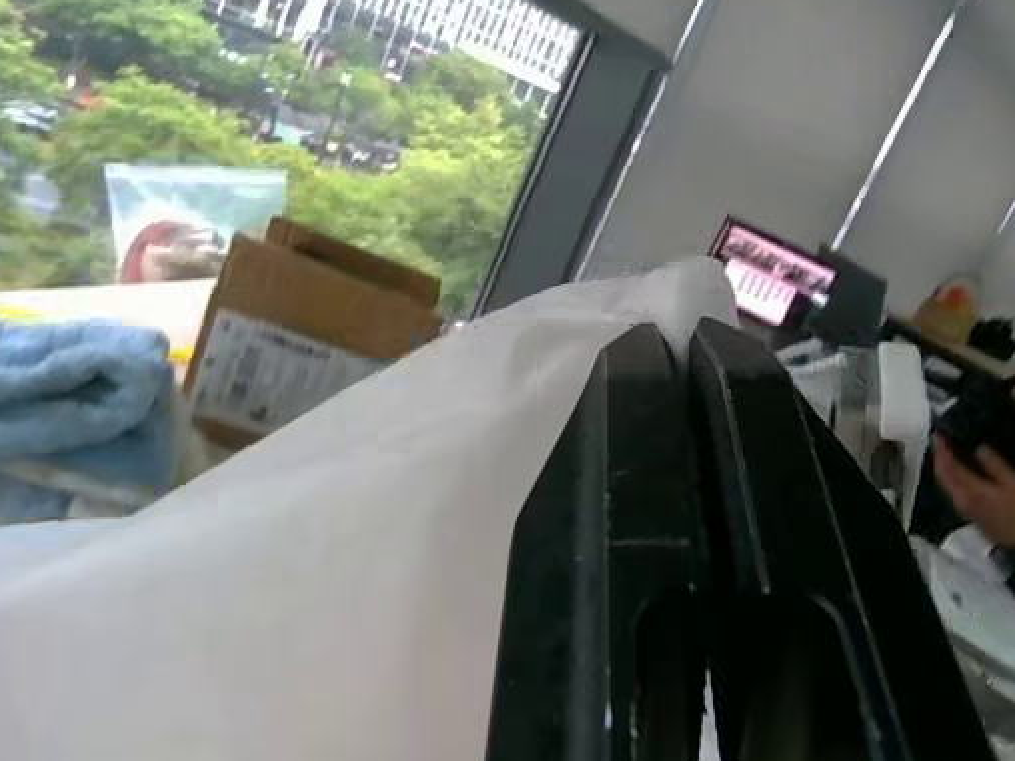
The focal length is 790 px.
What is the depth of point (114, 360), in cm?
38.1
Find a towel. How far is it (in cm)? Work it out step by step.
Position in the image: (66, 402)
Endpoints: (68, 322), (68, 506)
Size in pixels = 506 - 322 = 184 px
True size ≈ 9.0 cm
Distance = focal length × true size / size in pixels = 790 × 9.0 / 184 = 38.6 cm
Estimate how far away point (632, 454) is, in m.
0.068
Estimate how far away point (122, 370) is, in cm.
38.2
